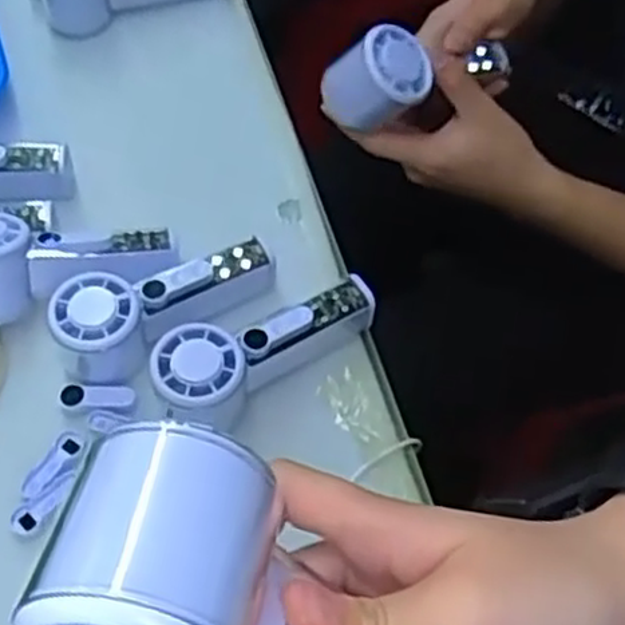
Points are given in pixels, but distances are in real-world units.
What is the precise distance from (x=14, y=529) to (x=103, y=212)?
285mm

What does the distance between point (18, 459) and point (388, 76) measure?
347mm

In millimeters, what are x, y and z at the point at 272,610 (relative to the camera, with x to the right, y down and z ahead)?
(-11, 80, 246)

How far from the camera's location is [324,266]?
67.5 cm

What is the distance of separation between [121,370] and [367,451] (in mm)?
171

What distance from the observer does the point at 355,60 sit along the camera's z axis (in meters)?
0.629

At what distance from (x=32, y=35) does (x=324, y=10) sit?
48.7 centimetres

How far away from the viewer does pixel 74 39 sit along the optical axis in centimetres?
77.9

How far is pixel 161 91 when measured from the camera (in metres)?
0.772

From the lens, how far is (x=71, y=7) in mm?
773

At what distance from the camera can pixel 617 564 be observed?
0.849 feet

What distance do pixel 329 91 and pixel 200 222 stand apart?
0.159 meters

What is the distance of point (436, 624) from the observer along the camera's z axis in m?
0.244

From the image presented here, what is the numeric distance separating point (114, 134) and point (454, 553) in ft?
1.911

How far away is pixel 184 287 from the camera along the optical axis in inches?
23.87

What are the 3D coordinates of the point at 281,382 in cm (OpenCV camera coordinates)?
(-2.1, 4.6, 61.4)

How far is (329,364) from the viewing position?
62.4 centimetres

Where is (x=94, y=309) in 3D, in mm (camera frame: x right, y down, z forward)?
(-138, -2, 579)
